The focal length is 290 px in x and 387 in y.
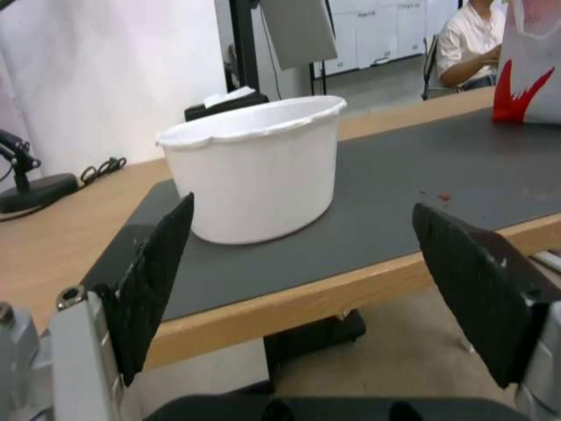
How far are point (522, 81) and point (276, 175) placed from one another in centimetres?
50.6

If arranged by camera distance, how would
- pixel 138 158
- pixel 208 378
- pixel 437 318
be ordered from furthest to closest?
pixel 437 318, pixel 208 378, pixel 138 158

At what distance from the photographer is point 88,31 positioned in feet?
2.384

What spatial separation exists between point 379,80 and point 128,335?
3.438 m

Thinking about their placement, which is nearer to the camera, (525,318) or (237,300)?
(525,318)

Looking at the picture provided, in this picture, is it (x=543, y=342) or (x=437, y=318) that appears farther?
(x=437, y=318)

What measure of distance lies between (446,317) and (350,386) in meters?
0.556

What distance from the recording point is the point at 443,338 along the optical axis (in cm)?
121.5

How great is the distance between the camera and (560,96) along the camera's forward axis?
0.450 metres

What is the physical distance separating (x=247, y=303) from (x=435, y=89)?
226.9 centimetres

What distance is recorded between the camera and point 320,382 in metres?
1.131

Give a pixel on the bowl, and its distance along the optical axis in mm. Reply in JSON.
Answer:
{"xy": [256, 169], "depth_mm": 272}

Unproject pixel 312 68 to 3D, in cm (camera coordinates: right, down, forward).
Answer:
(31.8, -105.1, 274.5)

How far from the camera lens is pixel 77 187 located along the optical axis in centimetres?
65.1

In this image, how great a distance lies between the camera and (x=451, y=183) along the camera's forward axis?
365mm

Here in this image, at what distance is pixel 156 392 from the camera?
1047 mm

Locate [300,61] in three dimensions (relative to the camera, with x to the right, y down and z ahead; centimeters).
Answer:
(14.3, -79.1, 196.9)

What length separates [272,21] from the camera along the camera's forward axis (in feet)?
6.194
